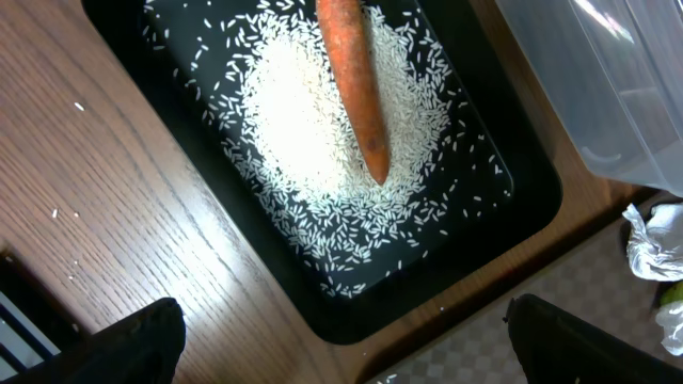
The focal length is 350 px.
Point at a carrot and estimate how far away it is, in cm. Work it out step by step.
Pixel: (345, 37)
Edges: (340, 94), (377, 86)
Apparent span = √((377 - 340)² + (94 - 86)²) = 38 px
Physical span ≈ 2.4 cm
Depth = focal length · physical span / apparent span = 350 · 2.4 / 38 = 22.1 cm
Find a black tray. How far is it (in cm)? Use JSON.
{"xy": [343, 320], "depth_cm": 25.0}
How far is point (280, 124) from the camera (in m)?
0.238
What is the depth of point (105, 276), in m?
0.250
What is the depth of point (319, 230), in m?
0.252
